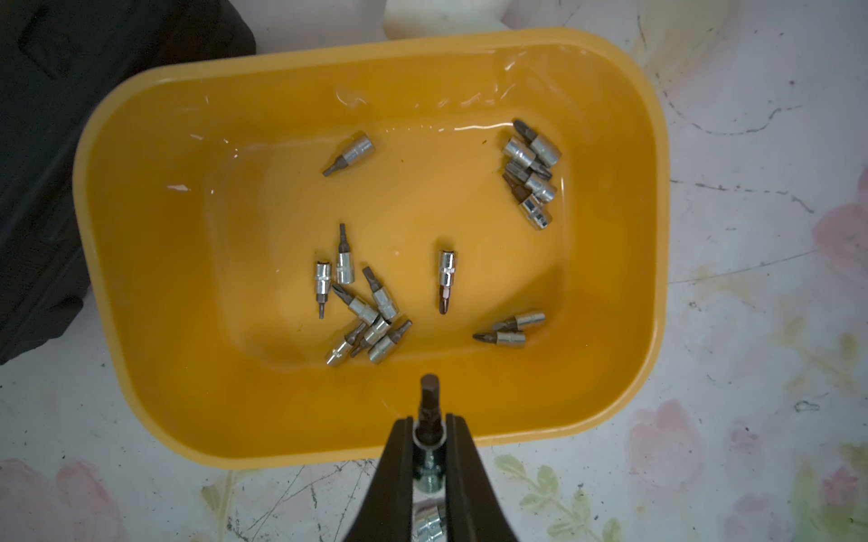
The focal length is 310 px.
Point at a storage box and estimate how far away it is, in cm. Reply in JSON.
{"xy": [188, 376], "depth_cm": 15.9}
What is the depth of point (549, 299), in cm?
19.7
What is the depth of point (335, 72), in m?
0.12
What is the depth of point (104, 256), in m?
0.13
